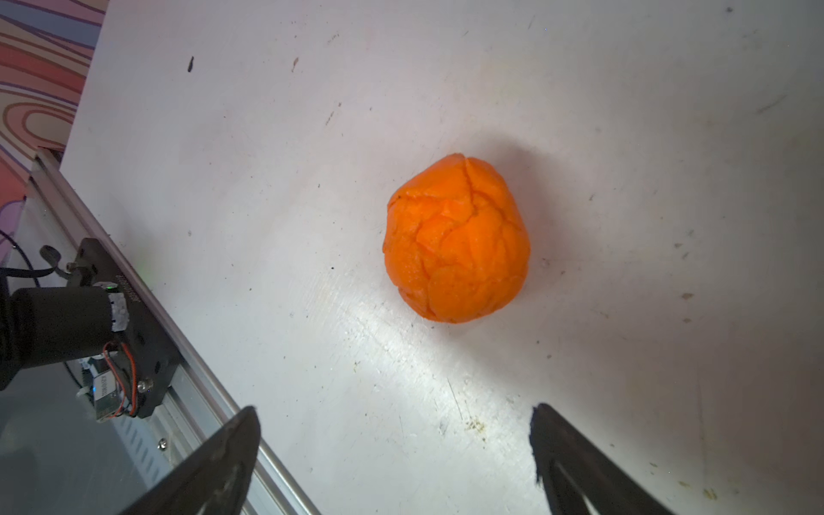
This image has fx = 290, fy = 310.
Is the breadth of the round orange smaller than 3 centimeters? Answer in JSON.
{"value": false}
